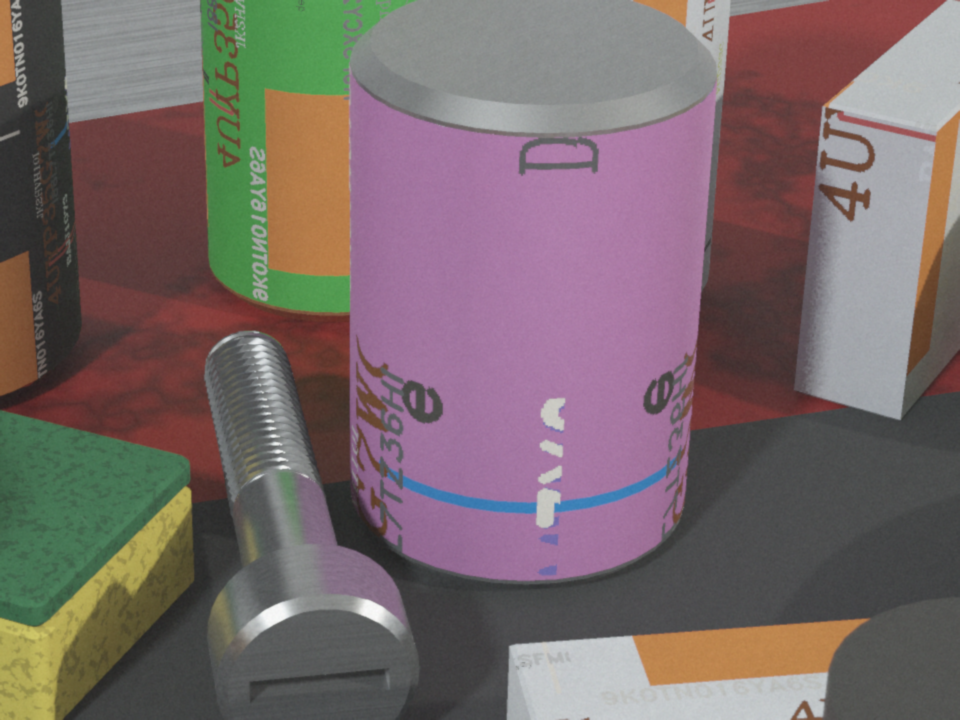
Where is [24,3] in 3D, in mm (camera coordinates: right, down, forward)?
(-100, -79, 522)

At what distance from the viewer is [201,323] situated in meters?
0.60

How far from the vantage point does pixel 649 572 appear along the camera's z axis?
50.6 cm

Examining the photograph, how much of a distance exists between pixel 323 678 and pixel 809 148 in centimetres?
32.1

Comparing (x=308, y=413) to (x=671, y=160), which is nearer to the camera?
(x=671, y=160)

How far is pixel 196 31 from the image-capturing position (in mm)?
932

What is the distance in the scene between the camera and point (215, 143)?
1.950ft

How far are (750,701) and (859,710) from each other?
19.9 centimetres

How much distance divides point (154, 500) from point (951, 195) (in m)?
0.20

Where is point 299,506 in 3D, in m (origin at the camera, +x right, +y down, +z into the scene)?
(-0.036, 0.029, 0.473)

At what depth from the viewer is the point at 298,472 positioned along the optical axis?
48.6cm

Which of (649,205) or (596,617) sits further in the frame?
(596,617)

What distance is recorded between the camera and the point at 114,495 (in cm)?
46.9

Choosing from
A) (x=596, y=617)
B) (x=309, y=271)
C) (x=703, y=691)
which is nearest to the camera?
(x=703, y=691)

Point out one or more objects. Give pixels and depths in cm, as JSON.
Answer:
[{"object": "can", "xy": [525, 283], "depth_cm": 46.0}, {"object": "box", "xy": [887, 228], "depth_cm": 54.5}]

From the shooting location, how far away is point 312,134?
57.5 cm

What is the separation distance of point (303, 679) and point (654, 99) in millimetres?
129

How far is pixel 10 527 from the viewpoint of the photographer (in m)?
0.46
